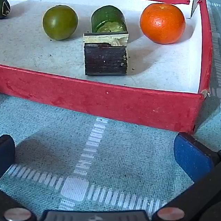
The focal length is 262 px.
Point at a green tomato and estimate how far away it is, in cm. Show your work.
Pixel: (60, 22)
Edges: (60, 5), (60, 41)
Size in the image = 41 - 5 = 36 px
Real size ≈ 3.5 cm
Distance = focal length * real size / size in the image = 262 * 3.5 / 36 = 25.5 cm
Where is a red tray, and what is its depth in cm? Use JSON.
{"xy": [42, 84], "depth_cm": 16.8}
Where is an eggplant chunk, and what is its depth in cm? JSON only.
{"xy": [106, 58], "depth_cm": 19.3}
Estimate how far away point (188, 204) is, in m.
0.060
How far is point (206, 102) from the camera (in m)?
0.190
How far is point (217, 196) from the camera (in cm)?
6.5
